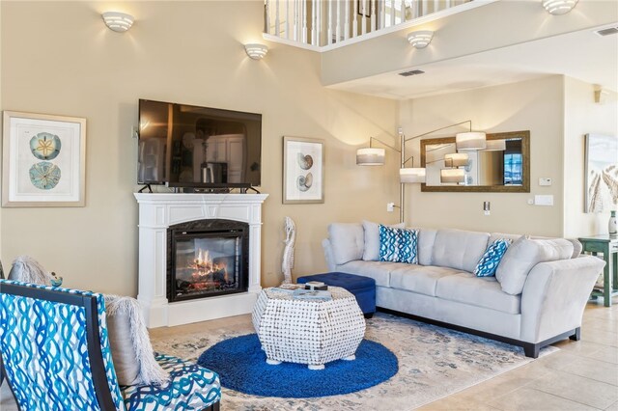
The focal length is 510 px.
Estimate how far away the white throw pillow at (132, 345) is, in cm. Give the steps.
Opposite edges: (121, 296), (144, 384)
True span ≈ 36.1 cm
Span in pixels = √((144 − 121)² + (384 − 296)²) = 91 px
Distance = focal length × true span / span in pixels = 510 × 36.1 / 91 = 202.3 cm
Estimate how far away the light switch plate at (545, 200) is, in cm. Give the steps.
Opposite edges: (534, 200), (553, 200)
True span ≈ 22.4 cm
Span in pixels = 553 − 534 = 19 px
Distance = focal length × true span / span in pixels = 510 × 22.4 / 19 = 601.3 cm
